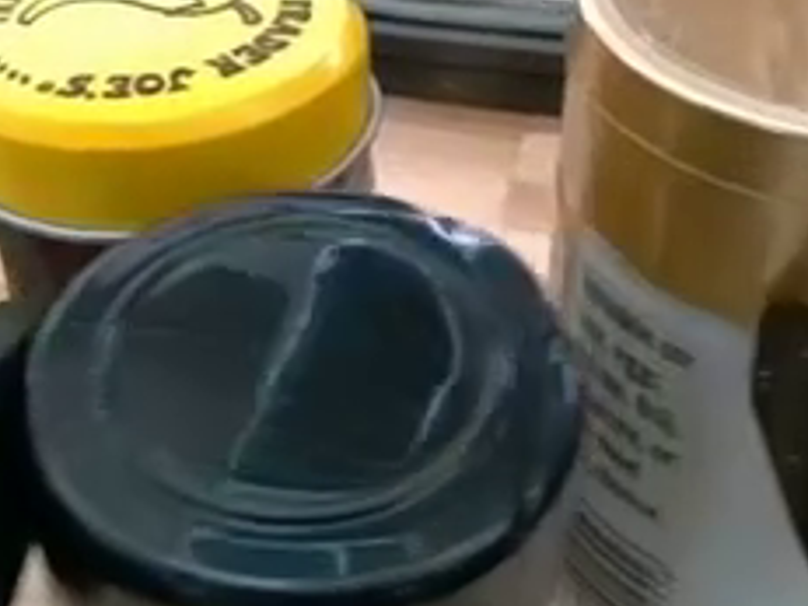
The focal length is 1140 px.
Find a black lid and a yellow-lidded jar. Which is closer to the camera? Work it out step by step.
Black lid: pixel (295, 436), depth ≈ 8.6 cm
Yellow-lidded jar: pixel (155, 92), depth ≈ 11.5 cm
Compare the depths: 8.6 < 11.5
Answer: black lid
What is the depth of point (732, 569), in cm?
13.0
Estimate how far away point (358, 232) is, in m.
0.101
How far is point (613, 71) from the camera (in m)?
0.111
